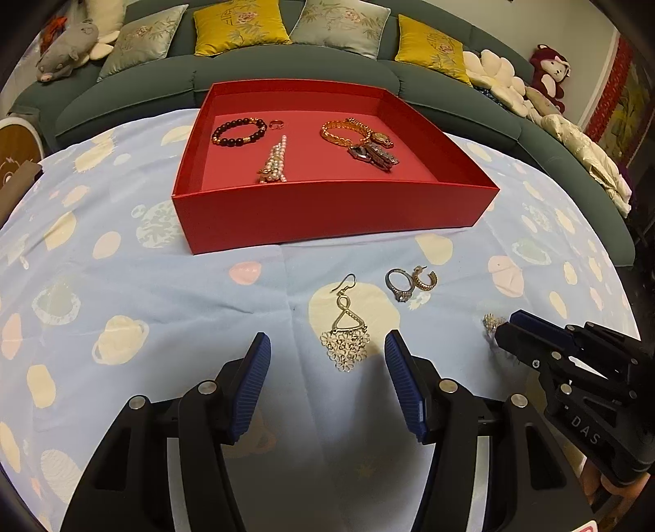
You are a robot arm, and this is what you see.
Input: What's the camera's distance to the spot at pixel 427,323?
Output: 5.9 in
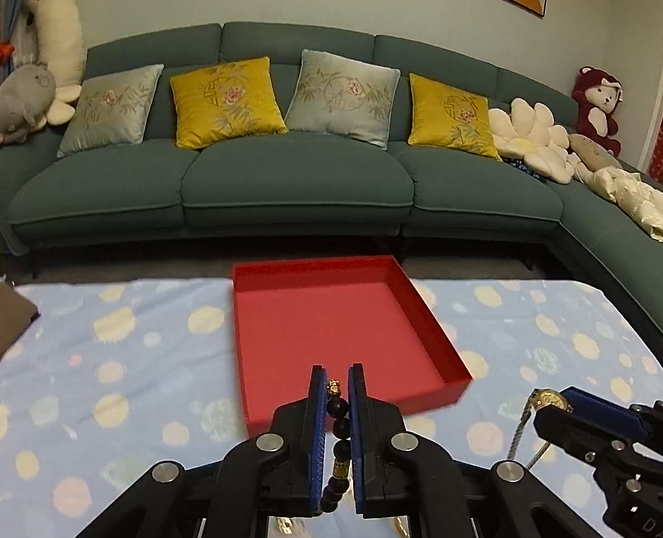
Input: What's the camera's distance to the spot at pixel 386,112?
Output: 50.1 in
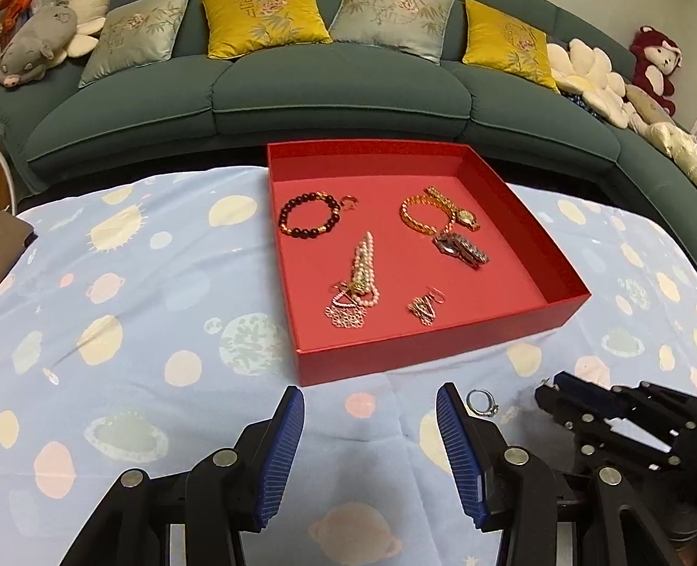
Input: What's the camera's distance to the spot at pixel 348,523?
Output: 6.1 in
